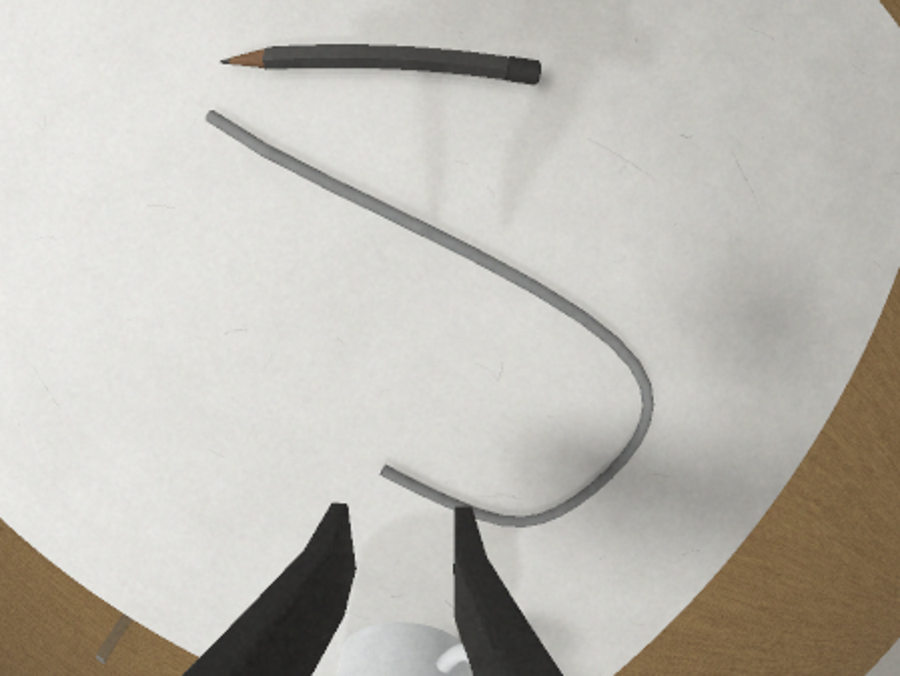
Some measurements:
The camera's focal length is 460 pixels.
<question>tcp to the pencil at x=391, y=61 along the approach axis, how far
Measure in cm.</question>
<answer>8.8 cm or so.</answer>
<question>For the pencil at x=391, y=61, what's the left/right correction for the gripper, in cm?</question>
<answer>1.0 cm left or so.</answer>
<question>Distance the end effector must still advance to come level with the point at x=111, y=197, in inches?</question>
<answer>It's 3.7 in.</answer>
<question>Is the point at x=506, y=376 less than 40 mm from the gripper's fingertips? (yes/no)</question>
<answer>no</answer>
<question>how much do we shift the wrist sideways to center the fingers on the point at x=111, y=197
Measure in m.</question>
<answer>Maybe 0.147 m left.</answer>
